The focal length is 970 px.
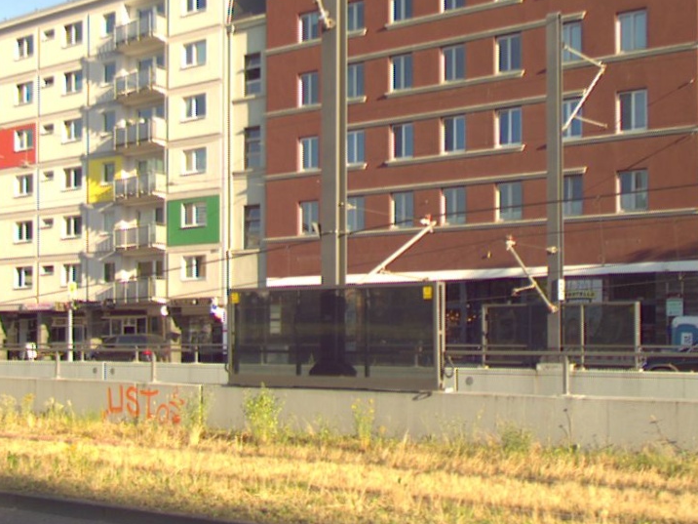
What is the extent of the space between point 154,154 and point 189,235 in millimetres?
5403

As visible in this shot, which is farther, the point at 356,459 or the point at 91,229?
the point at 91,229

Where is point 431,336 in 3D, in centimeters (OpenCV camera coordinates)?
(93, 82, 1110)

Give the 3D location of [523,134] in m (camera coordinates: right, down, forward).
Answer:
(7.29, -5.21, 41.90)

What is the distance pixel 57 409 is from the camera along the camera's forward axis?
46.5ft

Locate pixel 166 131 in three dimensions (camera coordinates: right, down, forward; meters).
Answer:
(-10.05, -6.94, 53.01)

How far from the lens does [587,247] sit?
4020cm

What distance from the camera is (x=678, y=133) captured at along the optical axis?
38.6 meters

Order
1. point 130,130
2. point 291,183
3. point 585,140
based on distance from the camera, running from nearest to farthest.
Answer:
point 585,140, point 291,183, point 130,130

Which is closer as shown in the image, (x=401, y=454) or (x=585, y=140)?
(x=401, y=454)

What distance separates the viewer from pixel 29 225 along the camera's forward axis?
58865 millimetres

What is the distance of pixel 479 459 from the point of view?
9.67 meters

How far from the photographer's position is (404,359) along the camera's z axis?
1125cm

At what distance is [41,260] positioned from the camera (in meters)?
58.0

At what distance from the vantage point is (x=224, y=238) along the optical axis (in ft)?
166

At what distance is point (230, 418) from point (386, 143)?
34.0 m

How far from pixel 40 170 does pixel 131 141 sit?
8.63 meters

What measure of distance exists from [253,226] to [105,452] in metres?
39.8

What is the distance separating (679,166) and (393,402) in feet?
99.4

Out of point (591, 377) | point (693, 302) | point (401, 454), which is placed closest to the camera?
point (401, 454)

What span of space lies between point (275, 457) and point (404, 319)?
2.21 meters

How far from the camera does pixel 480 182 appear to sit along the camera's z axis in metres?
42.8

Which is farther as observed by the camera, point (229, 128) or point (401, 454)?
point (229, 128)
